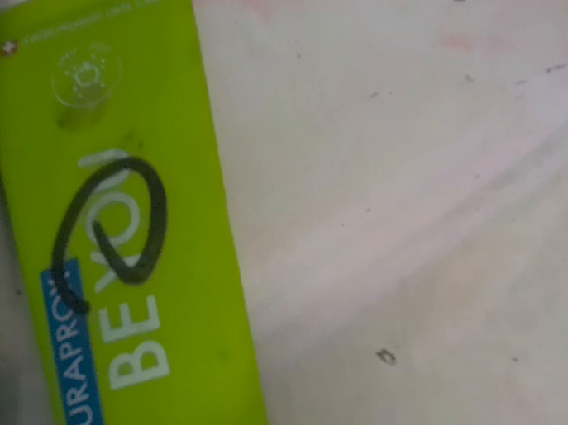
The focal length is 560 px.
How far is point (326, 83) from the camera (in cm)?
10.8
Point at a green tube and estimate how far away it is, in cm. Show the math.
Position in the image: (105, 147)
Opposite edges: (50, 386), (253, 349)
Size in pixels = √((253 - 50)² + (386 - 349)²) = 206 px
Actual size ≈ 3.3 cm
Depth = focal length × actual size / size in pixels = 560 × 3.3 / 206 = 9.0 cm
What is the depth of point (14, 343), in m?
0.10
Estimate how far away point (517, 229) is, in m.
0.10
